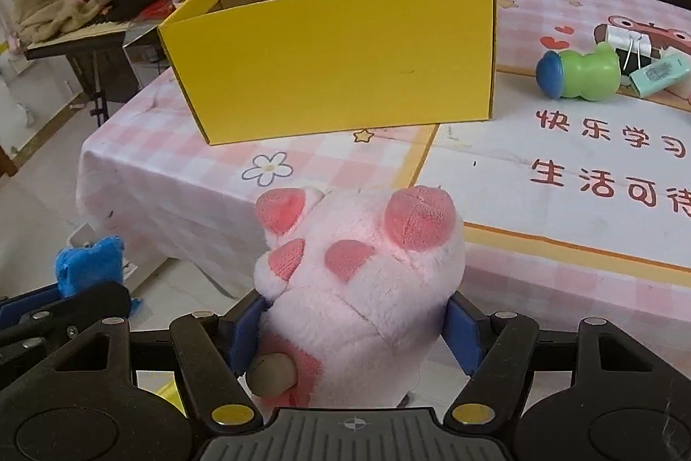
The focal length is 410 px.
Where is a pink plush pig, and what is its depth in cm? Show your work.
Location: (359, 273)
Edges: (266, 298), (449, 297)
Size in the image = √((449 − 266)² + (298 − 297)²) = 183 px
Actual size ≈ 5.5 cm
Distance from the camera = focal length × actual size / size in the image = 410 × 5.5 / 183 = 12.3 cm
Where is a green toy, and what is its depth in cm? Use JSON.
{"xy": [569, 74], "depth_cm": 28.5}
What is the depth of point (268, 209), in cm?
14.3
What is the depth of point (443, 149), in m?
0.290
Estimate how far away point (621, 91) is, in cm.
31.2
